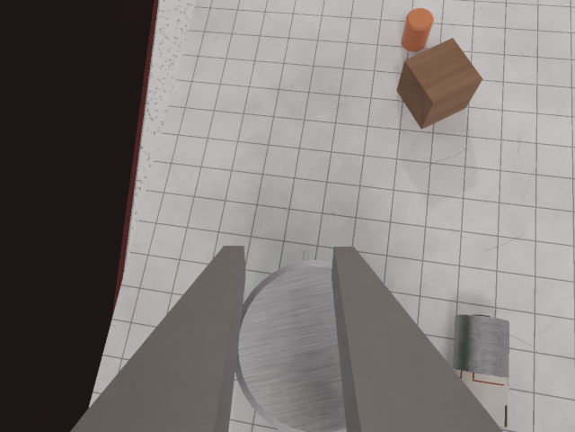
Input: How far to the side of the end effector does the cube lie? Use a full sentence.
Output: Compared with the fingertips, the cube sits off to the side by 8.4 centimetres right.
Input: Relative to my fingertips, how far to the side is the battery? Use a full sentence.
Output: The left-right offset of the battery with respect to the end effector is 9.5 centimetres right.
Input: State the distance between the gripper fingertips and the cylinder @ [417, 30]. Use a full sentence.
Output: The separation between the fingertips and the cylinder @ [417, 30] measures 21.5 centimetres.
Input: How far left/right must the TCP travel to sit in line with the can @ [293, 350]? Use a full sentence.
Output: The arm's lateral step to align the jaws with the can @ [293, 350] is 0.2 centimetres right.
Input: Based on this wrist cam shot, is the surface at [508, 253] left of where the TCP is now?
Output: no
Input: Find the left/right offset of the surface at [405, 188] relative to the tips of the gripper. Use a full sentence.
Output: To line the gripper up with the surface at [405, 188], it needs to move 7.1 centimetres right.
